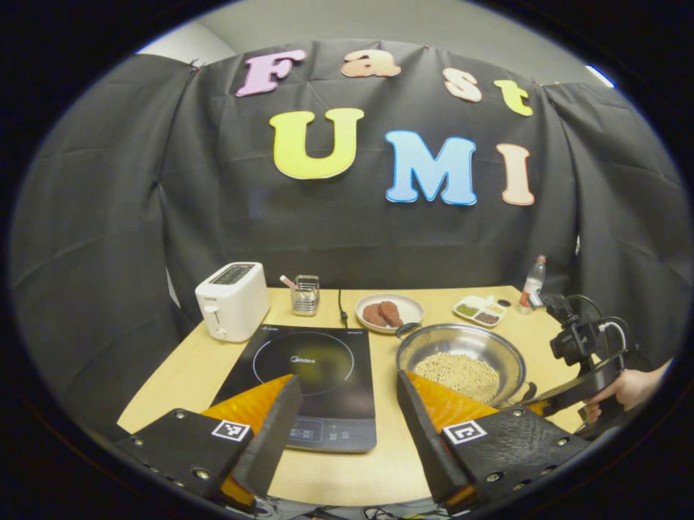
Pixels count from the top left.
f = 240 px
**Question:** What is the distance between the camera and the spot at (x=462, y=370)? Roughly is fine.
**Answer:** Approximately 42 cm.

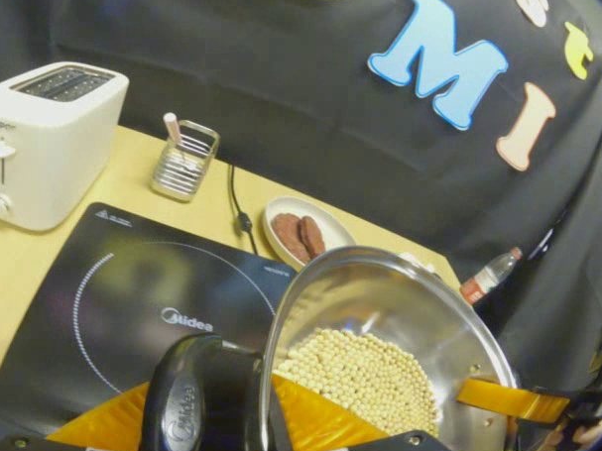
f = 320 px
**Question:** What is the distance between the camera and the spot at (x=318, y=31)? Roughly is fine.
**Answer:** Approximately 53 cm.

